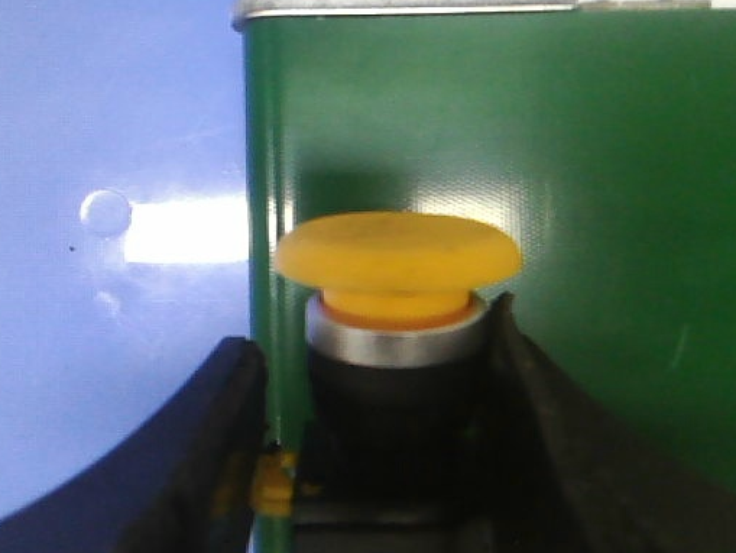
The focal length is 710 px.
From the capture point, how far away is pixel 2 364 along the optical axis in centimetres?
23.4

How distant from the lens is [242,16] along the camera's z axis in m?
0.170

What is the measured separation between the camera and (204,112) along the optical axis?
23.1cm

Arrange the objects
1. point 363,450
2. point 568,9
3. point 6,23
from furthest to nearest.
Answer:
1. point 6,23
2. point 568,9
3. point 363,450

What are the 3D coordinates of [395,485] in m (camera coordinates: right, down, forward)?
(0.004, 0.032, 0.112)

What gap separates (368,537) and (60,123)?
18.1 centimetres

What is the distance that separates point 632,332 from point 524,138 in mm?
54

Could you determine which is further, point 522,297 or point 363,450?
point 522,297

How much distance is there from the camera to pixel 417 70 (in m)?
0.165

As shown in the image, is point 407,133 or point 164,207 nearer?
point 407,133

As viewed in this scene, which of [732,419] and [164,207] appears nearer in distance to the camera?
[732,419]

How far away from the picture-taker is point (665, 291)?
0.569 ft

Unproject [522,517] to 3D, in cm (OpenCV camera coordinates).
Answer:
(2.1, 3.2, 9.8)

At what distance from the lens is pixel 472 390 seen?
4.56 inches

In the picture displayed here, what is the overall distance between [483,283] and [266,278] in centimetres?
7.3

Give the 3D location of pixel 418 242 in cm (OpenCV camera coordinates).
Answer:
(0.8, -0.5, 11.4)

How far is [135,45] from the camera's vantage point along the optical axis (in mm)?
229

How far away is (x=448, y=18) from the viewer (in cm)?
16.4

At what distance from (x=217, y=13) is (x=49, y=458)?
15.4 cm

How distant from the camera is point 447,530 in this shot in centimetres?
10.8

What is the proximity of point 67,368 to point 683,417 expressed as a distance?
0.603 ft

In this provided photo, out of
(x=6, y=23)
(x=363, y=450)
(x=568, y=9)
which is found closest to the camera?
(x=363, y=450)

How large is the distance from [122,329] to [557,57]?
159mm
